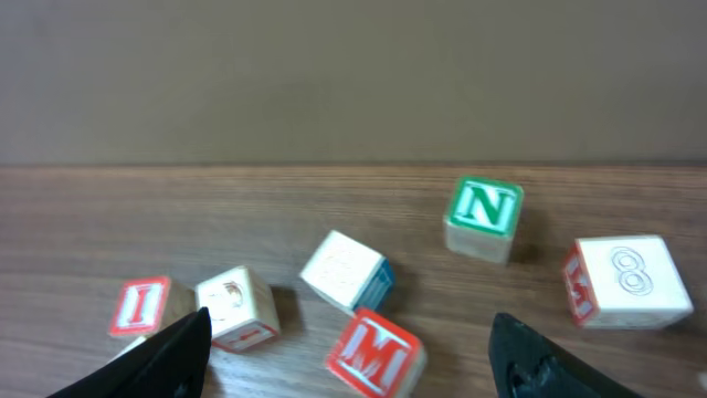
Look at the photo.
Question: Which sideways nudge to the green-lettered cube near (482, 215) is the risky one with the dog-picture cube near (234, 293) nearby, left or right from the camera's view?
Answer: left

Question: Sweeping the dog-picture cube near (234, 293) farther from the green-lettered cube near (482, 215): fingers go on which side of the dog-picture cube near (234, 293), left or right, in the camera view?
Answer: right

